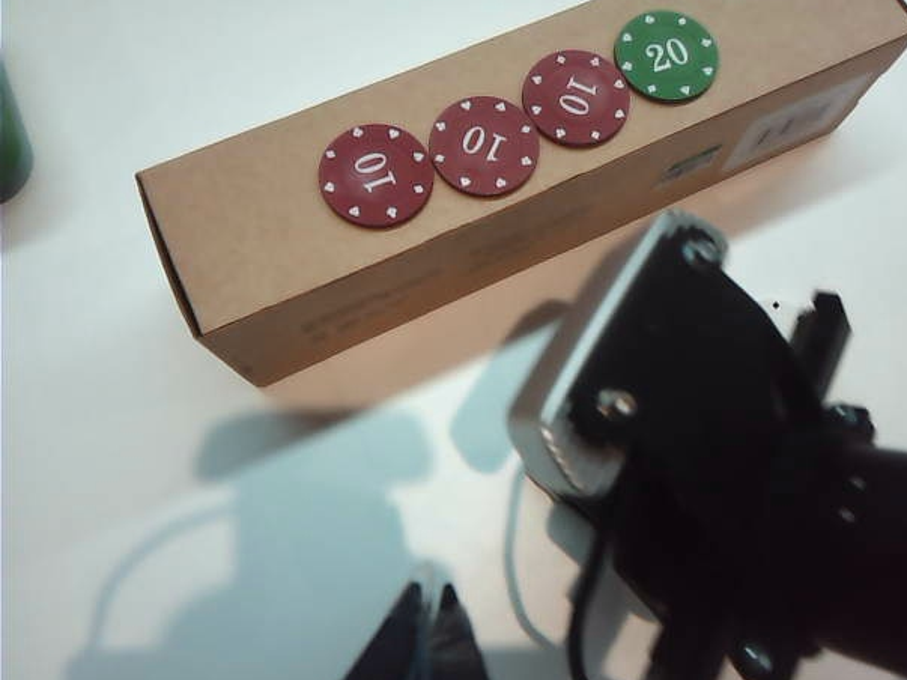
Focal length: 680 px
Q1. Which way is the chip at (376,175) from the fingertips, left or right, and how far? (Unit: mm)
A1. left 32 millimetres

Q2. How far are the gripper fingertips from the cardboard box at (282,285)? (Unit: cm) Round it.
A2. 15 centimetres

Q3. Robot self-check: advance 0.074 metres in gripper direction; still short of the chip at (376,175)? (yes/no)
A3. yes

